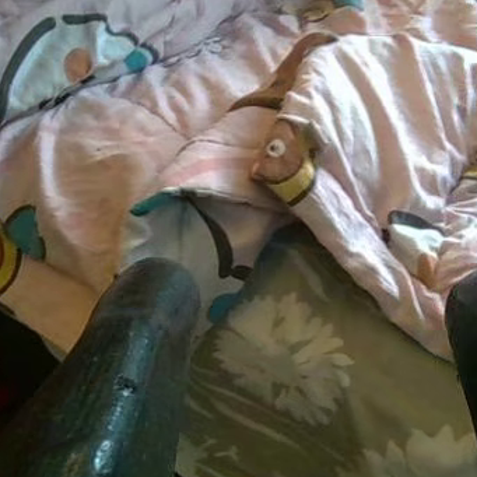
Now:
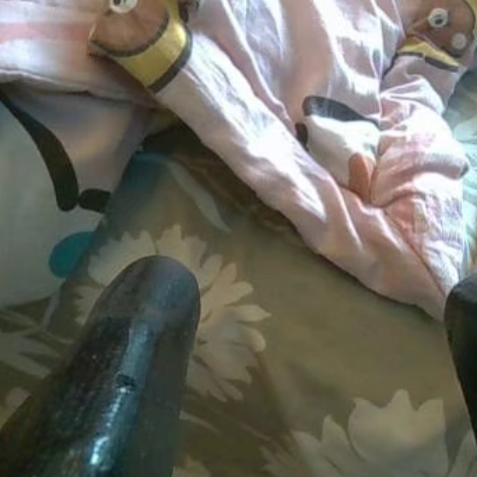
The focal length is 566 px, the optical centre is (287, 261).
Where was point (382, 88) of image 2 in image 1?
[448, 203]
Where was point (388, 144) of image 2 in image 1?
[447, 248]
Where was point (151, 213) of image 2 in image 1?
[275, 284]
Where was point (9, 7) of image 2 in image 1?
[203, 147]
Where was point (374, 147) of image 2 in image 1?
[437, 249]
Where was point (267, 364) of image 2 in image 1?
[349, 397]
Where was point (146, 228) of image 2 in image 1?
[270, 294]
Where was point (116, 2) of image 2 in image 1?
[272, 149]
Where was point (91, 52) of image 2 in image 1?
[252, 178]
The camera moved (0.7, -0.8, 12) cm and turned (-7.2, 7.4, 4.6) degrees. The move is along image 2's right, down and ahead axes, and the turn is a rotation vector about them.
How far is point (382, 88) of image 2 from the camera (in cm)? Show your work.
In image 1: (448, 203)
Lens distortion: small
Without the rotation = (448, 203) rotated by (7.2, -7.4, -4.6) degrees = (366, 123)
Shift in y = 123 - 88 = 35 px
Pixels from centre = 123 - 261 = -138 px
Depth = (focal length * move down - pixels from centre * move ahead) / shift = (566 * (-0.8) - (-138) * 12) / 35 = (-452.8 - (-1656)) / 35 = 1203.2 / 35 = 34.4 cm
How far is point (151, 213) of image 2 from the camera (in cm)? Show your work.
In image 1: (275, 284)
Lens distortion: small
Without the rotation = (275, 284) rotated by (7.2, -7.4, -4.6) degrees = (200, 216)
Shift in x = 200 - 151 = 49 px
Pixels from centre = 200 - 287 = -87 px
Depth = (focal length * move right - pixels from centre * move ahead) / shift = (566 * 0.7 - (-87) * 12) / 49 = (396.2 - (-1044)) / 49 = 1440.2 / 49 = 29.4 cm
